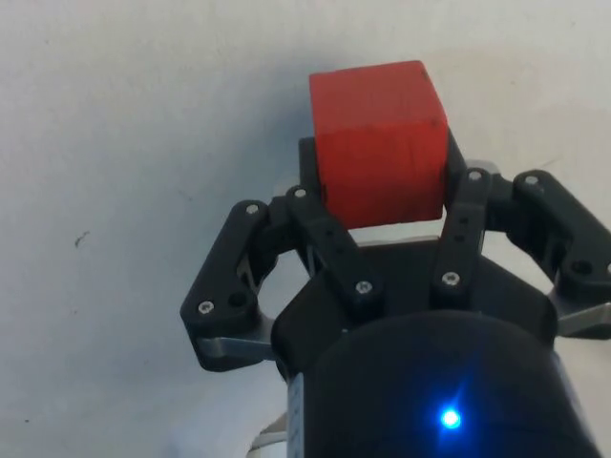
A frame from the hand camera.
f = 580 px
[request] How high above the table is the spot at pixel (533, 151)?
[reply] 0.0 inches.
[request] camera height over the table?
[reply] 12.1 inches.
